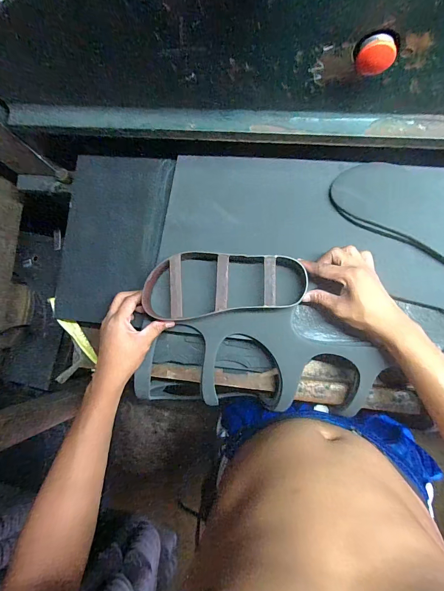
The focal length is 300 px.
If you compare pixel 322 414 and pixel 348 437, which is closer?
pixel 348 437

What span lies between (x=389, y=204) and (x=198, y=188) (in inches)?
11.74

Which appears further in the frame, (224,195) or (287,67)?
(224,195)

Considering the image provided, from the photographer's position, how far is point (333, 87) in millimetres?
365

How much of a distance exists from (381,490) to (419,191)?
40.4cm

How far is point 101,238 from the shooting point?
0.540 metres

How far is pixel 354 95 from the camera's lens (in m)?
0.374

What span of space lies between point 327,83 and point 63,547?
618 millimetres

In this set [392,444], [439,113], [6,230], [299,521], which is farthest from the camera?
[6,230]

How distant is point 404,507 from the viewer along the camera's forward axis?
30.6 centimetres

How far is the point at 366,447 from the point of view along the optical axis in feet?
1.264

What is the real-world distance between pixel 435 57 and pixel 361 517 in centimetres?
46.4

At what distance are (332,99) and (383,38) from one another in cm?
8.5

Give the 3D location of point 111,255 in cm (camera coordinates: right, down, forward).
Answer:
(-19.6, -7.0, 53.7)

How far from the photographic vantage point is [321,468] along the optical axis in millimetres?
340

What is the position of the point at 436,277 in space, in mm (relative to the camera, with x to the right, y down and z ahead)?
(323, -27, 457)

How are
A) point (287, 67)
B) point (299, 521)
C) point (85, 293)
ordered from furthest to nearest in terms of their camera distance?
point (85, 293), point (287, 67), point (299, 521)

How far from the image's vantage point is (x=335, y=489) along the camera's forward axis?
1.022 feet

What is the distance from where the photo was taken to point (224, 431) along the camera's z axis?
0.574m

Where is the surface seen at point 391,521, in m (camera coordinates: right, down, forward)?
(0.156, 0.208, 0.279)

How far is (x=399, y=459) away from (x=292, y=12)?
0.589 m

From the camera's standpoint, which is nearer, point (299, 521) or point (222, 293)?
point (299, 521)

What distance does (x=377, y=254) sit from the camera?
18.78 inches
